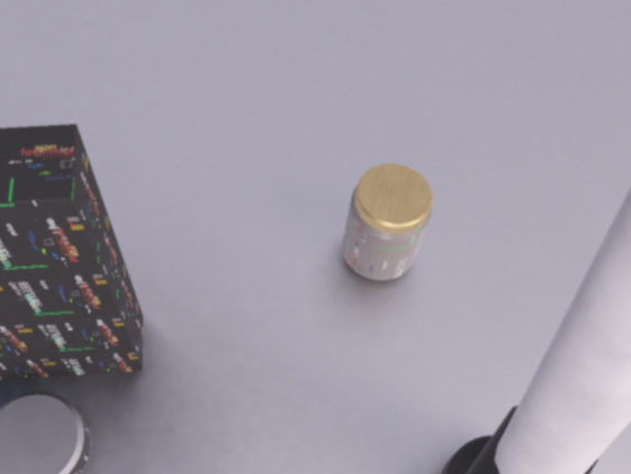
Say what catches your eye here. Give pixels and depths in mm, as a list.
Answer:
- jar (386, 221): 625 mm
- can (35, 446): 573 mm

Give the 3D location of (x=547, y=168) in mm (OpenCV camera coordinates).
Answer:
(251, -74, 796)

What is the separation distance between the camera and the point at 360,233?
652mm

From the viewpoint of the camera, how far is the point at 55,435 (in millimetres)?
579

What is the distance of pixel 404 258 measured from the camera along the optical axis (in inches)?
26.64

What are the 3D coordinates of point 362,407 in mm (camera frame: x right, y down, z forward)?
(42, 154, 647)

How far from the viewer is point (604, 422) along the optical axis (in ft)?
1.227

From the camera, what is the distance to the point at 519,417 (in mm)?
446

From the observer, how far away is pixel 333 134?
801 millimetres

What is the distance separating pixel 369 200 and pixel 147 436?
0.285 m

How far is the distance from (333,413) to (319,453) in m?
0.037

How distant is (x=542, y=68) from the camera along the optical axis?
871mm

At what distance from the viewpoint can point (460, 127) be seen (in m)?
0.817
